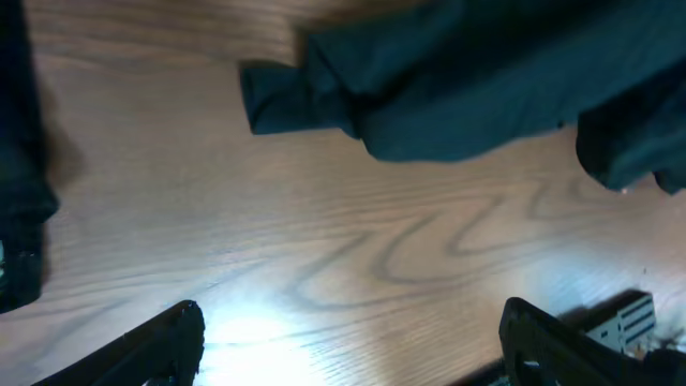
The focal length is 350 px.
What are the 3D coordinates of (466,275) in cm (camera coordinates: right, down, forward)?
(14.5, 9.7, 41.5)

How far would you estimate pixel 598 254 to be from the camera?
0.520 m

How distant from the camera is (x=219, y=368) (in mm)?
301

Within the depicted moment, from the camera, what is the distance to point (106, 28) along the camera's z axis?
269 millimetres

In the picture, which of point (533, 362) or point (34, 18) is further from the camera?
point (34, 18)

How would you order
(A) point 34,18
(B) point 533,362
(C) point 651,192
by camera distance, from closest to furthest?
(B) point 533,362 → (A) point 34,18 → (C) point 651,192

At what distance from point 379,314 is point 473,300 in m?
0.129

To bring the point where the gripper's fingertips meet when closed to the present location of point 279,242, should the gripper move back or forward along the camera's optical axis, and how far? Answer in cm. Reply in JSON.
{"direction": "forward", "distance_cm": 22.8}

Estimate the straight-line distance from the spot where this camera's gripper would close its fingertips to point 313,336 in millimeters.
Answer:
264

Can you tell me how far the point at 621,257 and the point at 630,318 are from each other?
92 millimetres

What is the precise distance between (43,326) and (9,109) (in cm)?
15.5

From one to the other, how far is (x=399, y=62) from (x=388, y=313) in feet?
0.831

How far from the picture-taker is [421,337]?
15.26 inches

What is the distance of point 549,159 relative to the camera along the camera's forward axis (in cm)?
47.7

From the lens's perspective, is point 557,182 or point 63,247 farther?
point 557,182

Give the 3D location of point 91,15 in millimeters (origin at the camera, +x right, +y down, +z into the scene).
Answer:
(-196, -137, 265)

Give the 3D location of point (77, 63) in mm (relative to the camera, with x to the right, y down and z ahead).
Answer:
(-204, -99, 261)

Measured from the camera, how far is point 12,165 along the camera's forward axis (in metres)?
0.195

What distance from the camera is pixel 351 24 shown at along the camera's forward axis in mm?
355

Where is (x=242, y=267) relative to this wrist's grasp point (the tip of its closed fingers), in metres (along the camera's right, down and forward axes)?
(-0.091, 0.032, 0.215)

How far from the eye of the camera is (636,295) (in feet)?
1.804

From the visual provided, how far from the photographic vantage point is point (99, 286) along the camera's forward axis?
10.46 inches

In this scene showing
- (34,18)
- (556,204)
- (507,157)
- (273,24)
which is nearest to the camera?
(34,18)

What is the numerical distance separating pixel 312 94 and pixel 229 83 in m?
0.074

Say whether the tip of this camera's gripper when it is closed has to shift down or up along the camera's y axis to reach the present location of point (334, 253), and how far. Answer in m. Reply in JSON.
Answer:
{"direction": "down", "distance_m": 0.026}

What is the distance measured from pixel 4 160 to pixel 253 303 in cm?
20.0

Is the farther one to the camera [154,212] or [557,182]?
[557,182]
